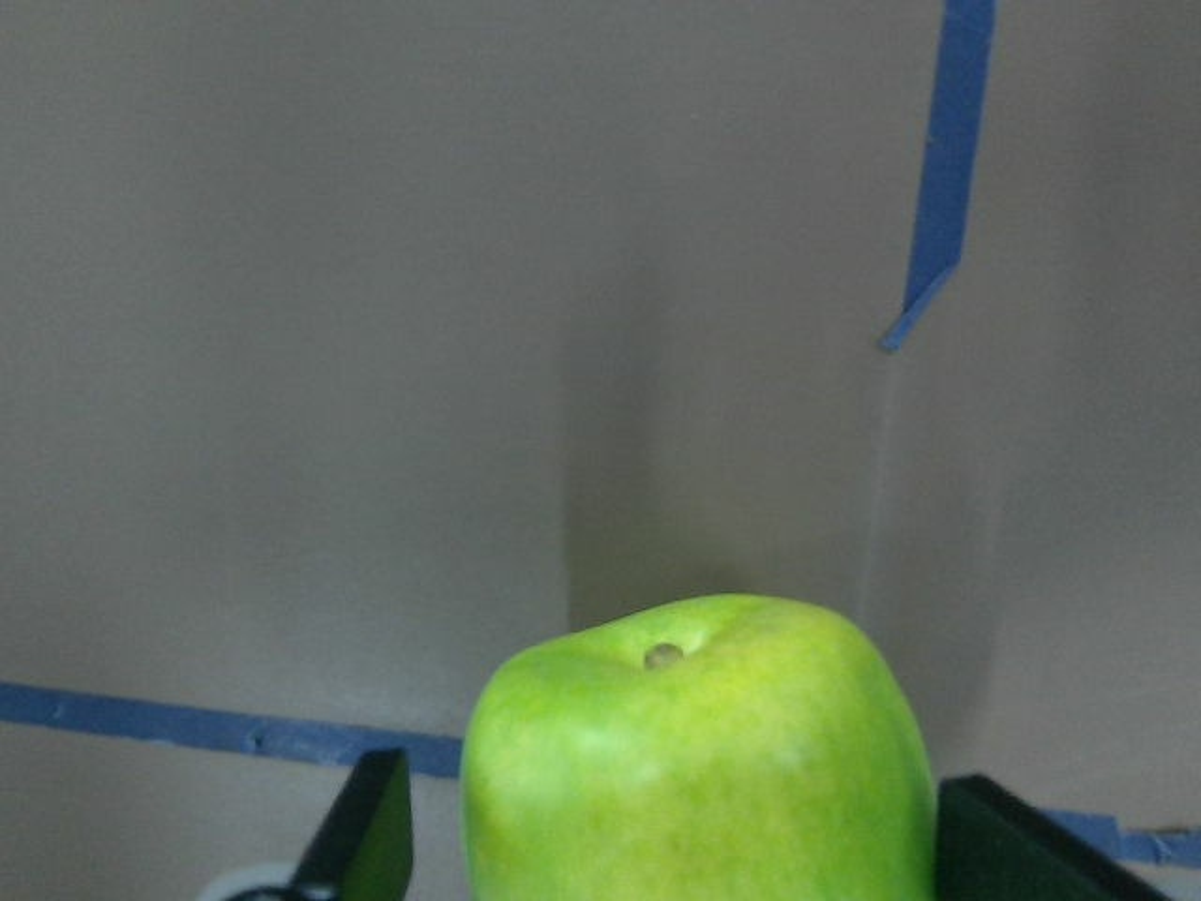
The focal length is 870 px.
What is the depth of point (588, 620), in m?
0.192
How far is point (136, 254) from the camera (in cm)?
19.3
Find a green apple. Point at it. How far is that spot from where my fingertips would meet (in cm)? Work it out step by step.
Where the fingertips would meet: at (668, 764), depth ≈ 16.0 cm
Green apple: at (702, 749), depth ≈ 13.1 cm
Ahead = object depth - fingertip depth = 13.1 - 16.0 = -2.9 cm
Right of the fingertips ≈ 0.3 cm
Down from the fingertips ≈ -1.3 cm
Straight-line distance = √(ahead² + right² + down²) = √((-2.9)² + 0.3² + (-1.3)²) = 3.2 cm
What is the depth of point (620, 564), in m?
0.190
